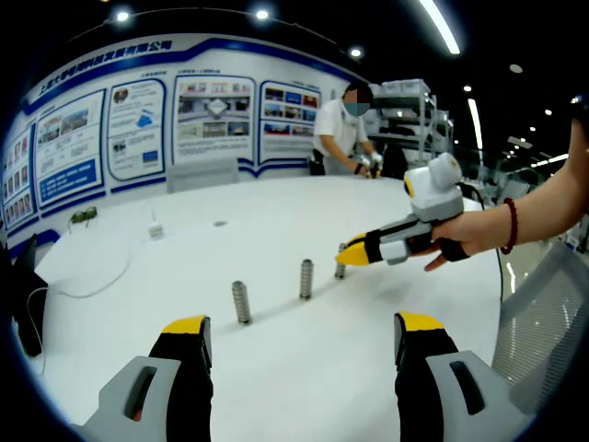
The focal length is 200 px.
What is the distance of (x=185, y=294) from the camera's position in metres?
0.233

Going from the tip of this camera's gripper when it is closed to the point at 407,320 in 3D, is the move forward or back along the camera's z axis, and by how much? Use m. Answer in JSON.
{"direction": "back", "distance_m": 0.028}

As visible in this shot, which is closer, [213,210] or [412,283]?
[412,283]

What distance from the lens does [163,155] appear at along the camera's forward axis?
5.151 ft

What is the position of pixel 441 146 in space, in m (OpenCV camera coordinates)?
(2.348, -1.304, 2.402)

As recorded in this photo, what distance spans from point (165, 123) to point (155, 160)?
396mm

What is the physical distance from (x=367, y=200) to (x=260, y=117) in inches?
75.18

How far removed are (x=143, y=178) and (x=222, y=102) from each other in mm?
1179

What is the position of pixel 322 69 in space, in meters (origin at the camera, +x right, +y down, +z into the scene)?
(0.358, -2.376, 2.259)

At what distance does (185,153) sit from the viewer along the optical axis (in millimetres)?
1713

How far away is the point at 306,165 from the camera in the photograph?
2721mm

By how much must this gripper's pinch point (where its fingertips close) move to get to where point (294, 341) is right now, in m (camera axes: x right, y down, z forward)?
(-0.008, 0.064, 0.067)

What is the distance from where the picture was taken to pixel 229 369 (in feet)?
0.464

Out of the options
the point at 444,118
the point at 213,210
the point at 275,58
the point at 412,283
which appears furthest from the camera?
the point at 444,118

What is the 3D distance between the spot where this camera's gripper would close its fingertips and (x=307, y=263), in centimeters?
11.1

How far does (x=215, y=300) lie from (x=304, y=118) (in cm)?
269.2

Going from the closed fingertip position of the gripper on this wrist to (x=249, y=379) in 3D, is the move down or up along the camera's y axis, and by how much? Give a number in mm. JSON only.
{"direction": "down", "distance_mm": 82}

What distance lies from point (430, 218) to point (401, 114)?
4090 mm

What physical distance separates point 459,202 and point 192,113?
224.5 centimetres

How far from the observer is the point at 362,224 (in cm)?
51.2

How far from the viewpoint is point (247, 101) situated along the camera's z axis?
6.185ft

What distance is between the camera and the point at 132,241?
0.355 meters

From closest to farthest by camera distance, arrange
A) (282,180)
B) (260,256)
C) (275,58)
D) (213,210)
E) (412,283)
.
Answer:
(412,283) → (260,256) → (213,210) → (282,180) → (275,58)

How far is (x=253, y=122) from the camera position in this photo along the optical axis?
2044mm

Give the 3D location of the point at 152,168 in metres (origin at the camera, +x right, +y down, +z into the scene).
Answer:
(-1.517, -0.598, 1.540)

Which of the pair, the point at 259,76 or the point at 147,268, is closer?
the point at 147,268

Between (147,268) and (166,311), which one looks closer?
(166,311)
